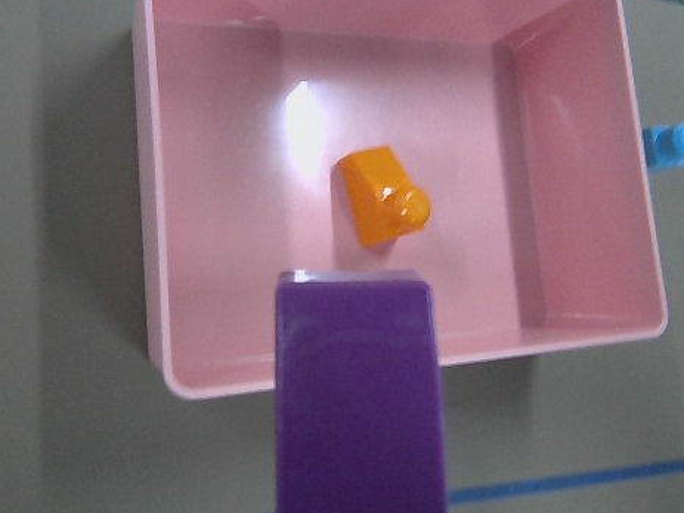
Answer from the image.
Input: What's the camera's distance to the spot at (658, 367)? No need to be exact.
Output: Around 62 cm.
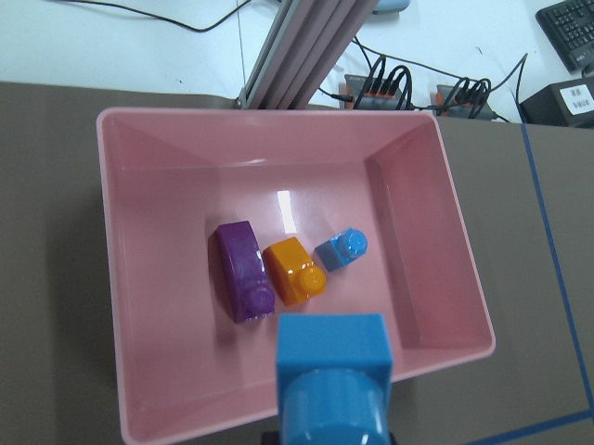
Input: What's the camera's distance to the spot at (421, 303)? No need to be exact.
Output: Around 48 cm.
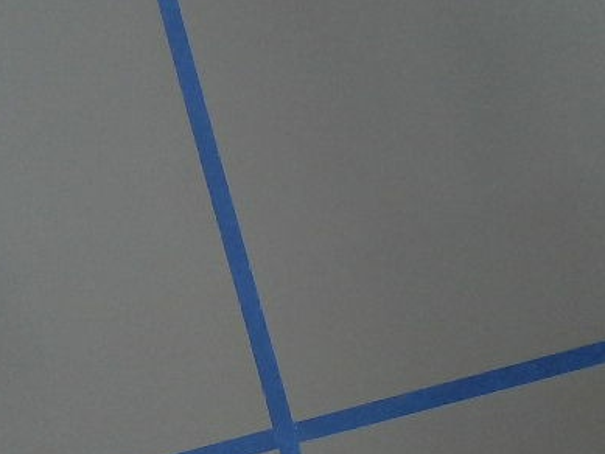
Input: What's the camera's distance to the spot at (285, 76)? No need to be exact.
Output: Around 36 cm.
